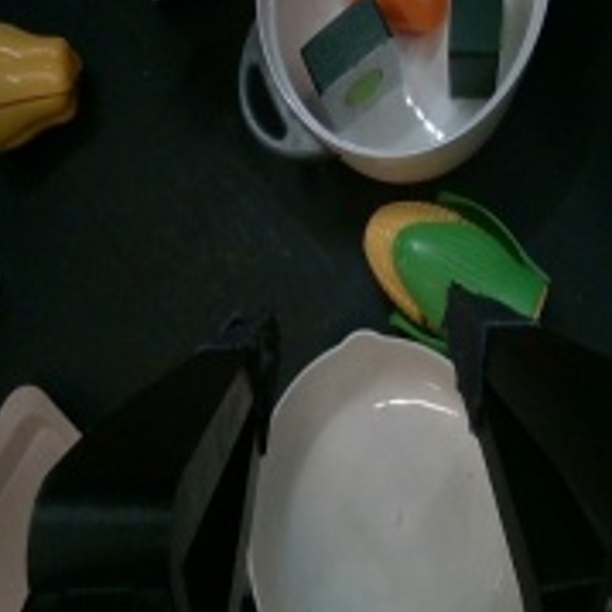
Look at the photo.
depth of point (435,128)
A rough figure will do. 25 cm
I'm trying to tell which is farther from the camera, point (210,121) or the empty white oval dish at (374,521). point (210,121)
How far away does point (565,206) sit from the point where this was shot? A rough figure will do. 23 cm
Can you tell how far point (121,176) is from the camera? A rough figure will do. 30 cm
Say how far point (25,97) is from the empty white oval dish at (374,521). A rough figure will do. 24 cm
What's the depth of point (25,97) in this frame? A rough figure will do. 29 cm
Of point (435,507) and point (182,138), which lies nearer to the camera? point (435,507)
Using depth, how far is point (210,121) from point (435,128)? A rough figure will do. 12 cm
